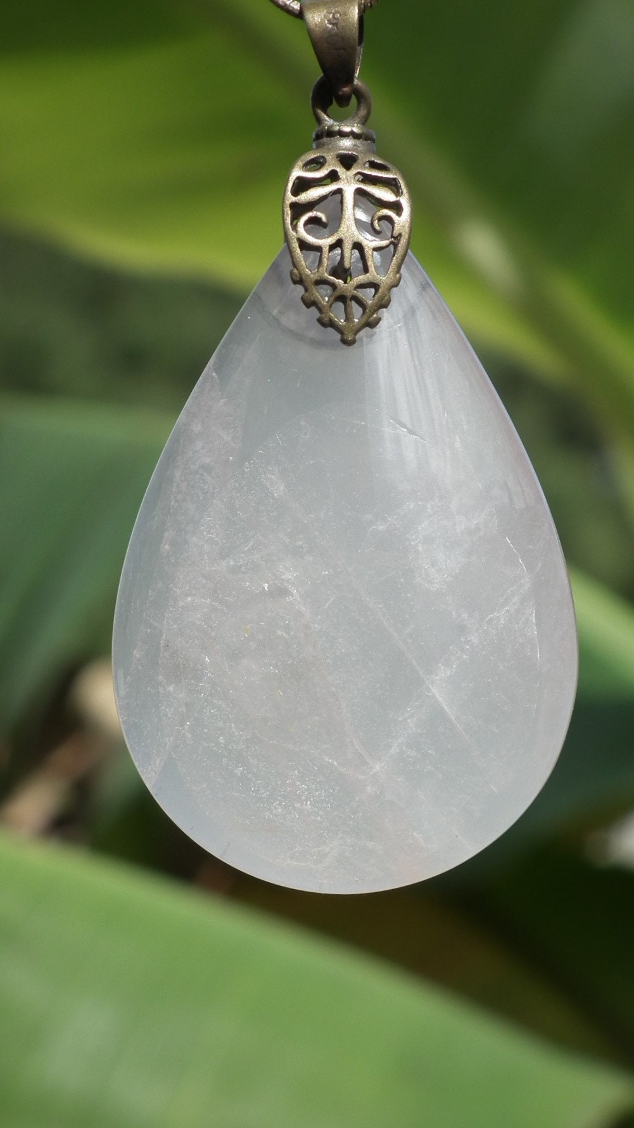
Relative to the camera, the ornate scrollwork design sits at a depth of eleven centimetres.
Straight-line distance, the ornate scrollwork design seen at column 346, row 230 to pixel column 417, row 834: four centimetres.
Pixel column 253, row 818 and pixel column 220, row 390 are three centimetres apart.
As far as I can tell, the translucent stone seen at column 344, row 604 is eleven centimetres from the camera.
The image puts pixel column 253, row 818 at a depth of eleven centimetres.
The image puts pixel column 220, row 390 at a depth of eleven centimetres.
